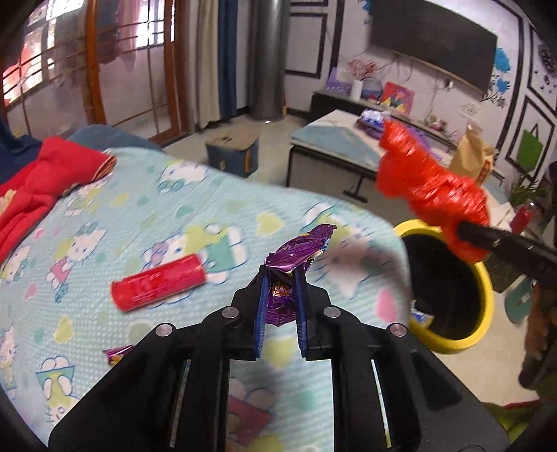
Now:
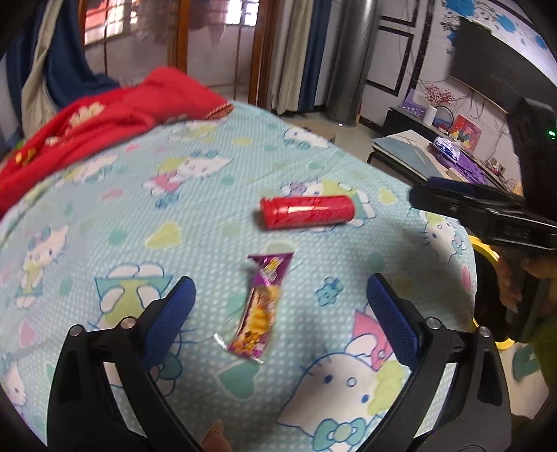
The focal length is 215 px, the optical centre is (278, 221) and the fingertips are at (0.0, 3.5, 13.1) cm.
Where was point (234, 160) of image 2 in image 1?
[109, 228]
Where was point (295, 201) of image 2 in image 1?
[136, 281]
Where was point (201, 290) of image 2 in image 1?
[92, 376]
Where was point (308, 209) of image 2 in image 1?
[148, 288]
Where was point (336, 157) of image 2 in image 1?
[212, 188]
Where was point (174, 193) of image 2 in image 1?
[65, 282]
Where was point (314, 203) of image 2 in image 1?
[154, 278]
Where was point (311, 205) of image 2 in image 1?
[151, 282]
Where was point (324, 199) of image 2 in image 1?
[168, 268]
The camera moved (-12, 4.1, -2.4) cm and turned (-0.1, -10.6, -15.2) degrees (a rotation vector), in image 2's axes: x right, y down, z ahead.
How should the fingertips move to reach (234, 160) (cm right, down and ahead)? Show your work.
Match in image 1: (109, 228)
Lens distortion: too large to triangulate
Depth: about 28.9 cm
Right of the camera: about -6.1 cm
Down from the camera: about -8.7 cm
From the fingertips = (right, down, depth) - fingertips = (-6.1, -8.7, 28.9) - (0.0, 3.5, 13.1) = (-6.1, -12.2, 15.8) cm
Would closing now pinch that exact spot? no
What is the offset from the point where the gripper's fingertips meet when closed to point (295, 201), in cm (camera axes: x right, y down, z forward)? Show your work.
Match in image 1: (136, 281)
Lens distortion: too large to triangulate
Depth: about 20.0 cm
Right of the camera = (x - centre x) * depth / focal length = (295 - 278) * 20.0 / 215 = 1.6 cm
Down from the camera = (y - centre y) * depth / focal length = (201 - 221) * 20.0 / 215 = -1.9 cm
From the fingertips = (right, down, depth) - fingertips = (1.6, -1.9, 20.0) - (0.0, 3.5, 13.1) = (1.6, -5.4, 6.9) cm
Would closing now pinch that exact spot? no
